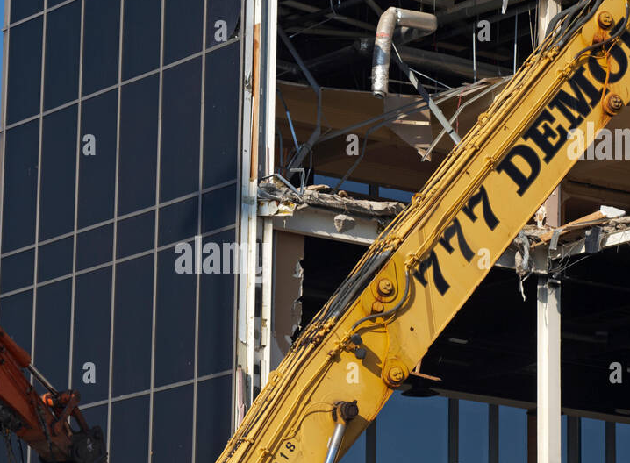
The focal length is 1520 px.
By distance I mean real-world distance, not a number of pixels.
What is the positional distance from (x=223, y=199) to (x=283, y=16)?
22.6ft

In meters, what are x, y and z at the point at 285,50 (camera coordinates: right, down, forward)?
(-0.57, -3.46, 29.22)

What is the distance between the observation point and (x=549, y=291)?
24.9 metres

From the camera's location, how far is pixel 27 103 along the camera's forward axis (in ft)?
87.9

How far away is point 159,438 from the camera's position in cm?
2262

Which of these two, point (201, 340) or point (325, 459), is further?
point (201, 340)

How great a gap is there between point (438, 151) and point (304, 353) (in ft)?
46.4

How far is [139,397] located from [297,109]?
270 inches

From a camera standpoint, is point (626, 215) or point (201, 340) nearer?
point (201, 340)

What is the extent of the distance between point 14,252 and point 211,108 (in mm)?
4966

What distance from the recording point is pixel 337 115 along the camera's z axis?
1086 inches

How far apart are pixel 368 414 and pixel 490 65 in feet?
53.2

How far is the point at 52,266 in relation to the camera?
25479 millimetres

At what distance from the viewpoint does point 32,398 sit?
17526mm

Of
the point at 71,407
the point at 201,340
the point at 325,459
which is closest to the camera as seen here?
the point at 325,459

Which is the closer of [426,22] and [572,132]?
[572,132]

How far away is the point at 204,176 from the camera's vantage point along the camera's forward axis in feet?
77.1

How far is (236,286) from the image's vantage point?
22.5 metres

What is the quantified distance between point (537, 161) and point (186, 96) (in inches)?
344

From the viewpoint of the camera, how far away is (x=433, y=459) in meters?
30.9

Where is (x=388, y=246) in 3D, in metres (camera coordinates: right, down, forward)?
(0.76, 0.16, 15.92)

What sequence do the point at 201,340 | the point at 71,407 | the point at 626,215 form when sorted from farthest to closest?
the point at 626,215 > the point at 201,340 > the point at 71,407

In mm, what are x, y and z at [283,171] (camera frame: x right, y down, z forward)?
(-566, -1087, 27564)
